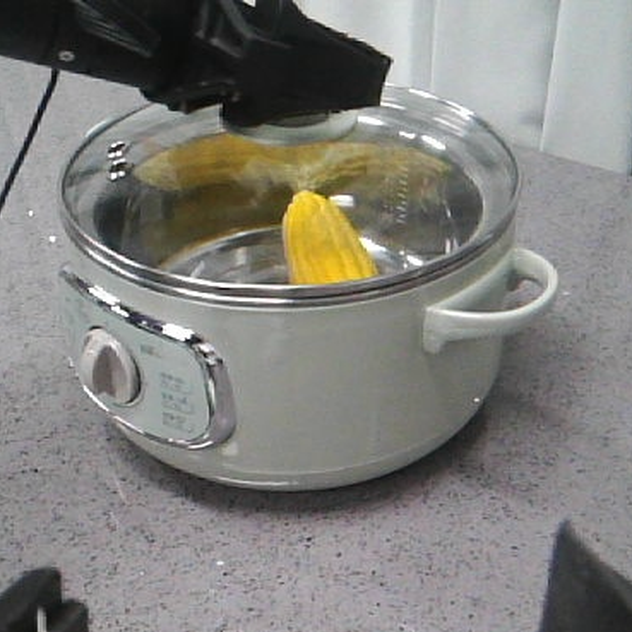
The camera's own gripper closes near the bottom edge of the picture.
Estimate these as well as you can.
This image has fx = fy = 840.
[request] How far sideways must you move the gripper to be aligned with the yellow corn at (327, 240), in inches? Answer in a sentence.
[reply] Measured sideways from the fingers, the position of the yellow corn at (327, 240) is 0.5 in to the right.
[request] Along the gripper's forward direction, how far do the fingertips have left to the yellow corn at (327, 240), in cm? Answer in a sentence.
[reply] The gripper's remaining advance to be level with the yellow corn at (327, 240) is 37.2 cm.
